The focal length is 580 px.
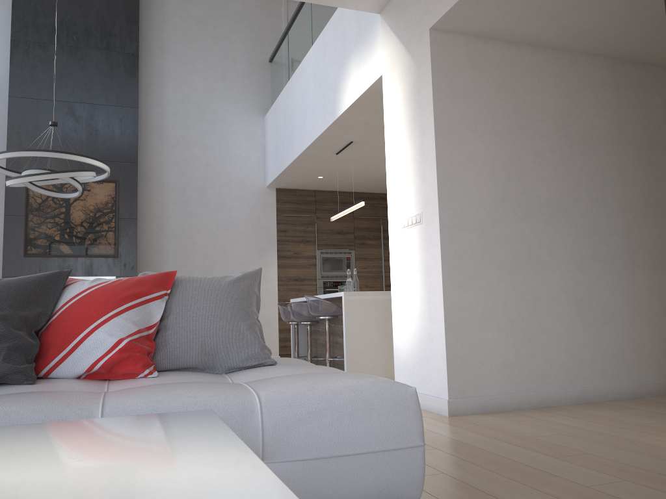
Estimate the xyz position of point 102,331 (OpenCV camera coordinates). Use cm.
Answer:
(-82, 29, 204)

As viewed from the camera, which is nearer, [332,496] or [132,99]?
[332,496]

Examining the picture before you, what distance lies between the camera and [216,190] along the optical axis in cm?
806

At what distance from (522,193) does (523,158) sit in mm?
252

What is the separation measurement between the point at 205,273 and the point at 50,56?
3361mm

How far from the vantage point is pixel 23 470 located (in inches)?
28.8

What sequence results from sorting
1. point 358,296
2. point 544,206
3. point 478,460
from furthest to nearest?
point 358,296, point 544,206, point 478,460

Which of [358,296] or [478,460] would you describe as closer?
[478,460]

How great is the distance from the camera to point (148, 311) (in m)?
2.19

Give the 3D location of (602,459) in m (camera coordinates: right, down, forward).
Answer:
(1.12, 0.88, 2.41)

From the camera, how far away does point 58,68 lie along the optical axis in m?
7.25

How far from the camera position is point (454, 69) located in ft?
12.6

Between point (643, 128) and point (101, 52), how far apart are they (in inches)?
251

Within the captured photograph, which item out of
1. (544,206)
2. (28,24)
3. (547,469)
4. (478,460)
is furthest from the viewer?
(28,24)

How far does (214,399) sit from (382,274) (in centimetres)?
724

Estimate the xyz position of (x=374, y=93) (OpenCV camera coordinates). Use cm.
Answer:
(36, -133, 491)

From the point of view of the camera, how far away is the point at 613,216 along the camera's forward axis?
4.16 meters

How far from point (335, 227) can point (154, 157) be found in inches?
108

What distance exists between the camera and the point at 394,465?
1.69 metres

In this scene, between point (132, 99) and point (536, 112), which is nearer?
point (536, 112)

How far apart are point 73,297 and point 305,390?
3.31 feet

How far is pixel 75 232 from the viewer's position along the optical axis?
23.2 ft

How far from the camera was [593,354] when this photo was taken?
3.95 meters
